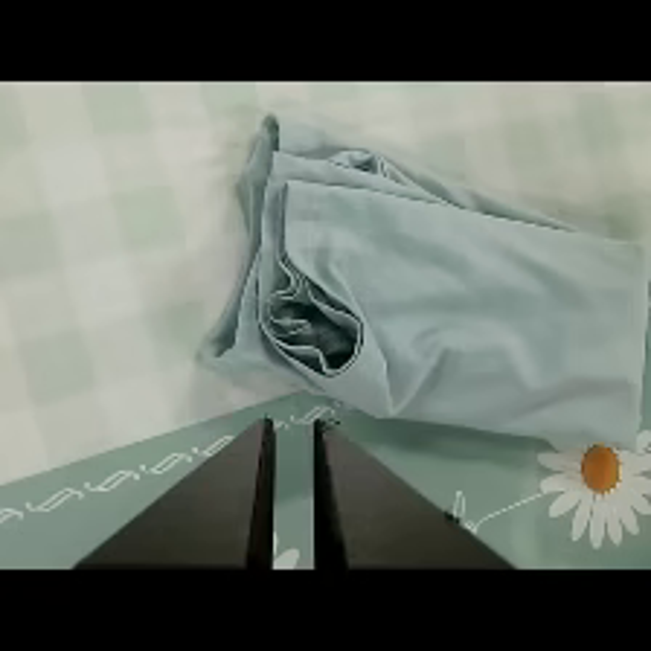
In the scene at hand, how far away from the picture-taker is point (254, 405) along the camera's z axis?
1.529 feet

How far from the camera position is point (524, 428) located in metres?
0.474

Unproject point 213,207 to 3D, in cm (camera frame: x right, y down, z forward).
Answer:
(-6.0, -8.7, 46.9)

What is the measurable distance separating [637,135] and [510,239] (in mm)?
236

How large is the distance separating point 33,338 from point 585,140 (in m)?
0.461

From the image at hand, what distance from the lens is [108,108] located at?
451mm

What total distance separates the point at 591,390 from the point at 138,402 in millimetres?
301

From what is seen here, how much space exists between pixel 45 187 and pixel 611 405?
39.9 cm

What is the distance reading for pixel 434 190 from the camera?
0.527 meters

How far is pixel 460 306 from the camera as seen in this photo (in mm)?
457

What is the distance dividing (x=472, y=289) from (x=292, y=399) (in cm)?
14.1

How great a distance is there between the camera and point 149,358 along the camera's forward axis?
1.459 ft

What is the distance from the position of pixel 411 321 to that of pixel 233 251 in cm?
12.7

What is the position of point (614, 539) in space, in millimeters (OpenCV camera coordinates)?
(248, 161, 556)

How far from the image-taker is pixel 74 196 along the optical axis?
1.439 feet

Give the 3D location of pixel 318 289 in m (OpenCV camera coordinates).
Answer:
(0.009, -0.030, 0.444)

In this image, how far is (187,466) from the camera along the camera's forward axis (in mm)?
447

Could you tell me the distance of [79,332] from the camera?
0.432 metres
